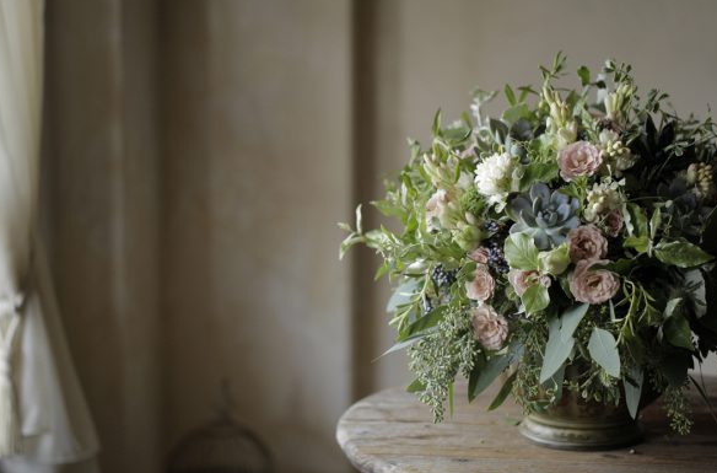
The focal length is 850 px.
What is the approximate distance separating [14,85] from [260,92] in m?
1.04

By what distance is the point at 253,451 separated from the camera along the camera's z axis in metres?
3.20

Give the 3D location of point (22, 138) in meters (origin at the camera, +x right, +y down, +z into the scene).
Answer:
(-0.94, -0.27, 2.38)

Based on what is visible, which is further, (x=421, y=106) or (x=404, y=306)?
(x=421, y=106)

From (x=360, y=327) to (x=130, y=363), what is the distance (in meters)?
0.86

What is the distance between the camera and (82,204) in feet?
9.56

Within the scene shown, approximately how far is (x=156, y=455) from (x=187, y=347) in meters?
0.42

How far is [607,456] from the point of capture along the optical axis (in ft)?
5.21

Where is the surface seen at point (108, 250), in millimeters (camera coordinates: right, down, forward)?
(-860, 46, 2933)

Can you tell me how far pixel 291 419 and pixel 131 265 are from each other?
84 cm

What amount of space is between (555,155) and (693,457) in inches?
24.6

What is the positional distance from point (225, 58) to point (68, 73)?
0.59 m

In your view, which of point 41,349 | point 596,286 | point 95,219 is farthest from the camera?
point 95,219

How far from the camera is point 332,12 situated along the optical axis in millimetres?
3139

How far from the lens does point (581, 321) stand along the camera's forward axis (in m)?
1.47

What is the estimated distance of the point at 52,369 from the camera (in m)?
2.44

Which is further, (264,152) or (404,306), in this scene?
(264,152)

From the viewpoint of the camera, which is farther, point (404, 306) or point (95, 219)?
point (95, 219)

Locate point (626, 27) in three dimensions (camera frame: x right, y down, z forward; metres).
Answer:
(0.94, -0.73, 3.00)

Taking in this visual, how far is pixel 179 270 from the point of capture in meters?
3.29

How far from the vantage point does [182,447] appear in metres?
3.19

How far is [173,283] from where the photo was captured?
10.8 feet

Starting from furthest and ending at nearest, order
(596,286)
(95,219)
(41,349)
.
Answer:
(95,219), (41,349), (596,286)
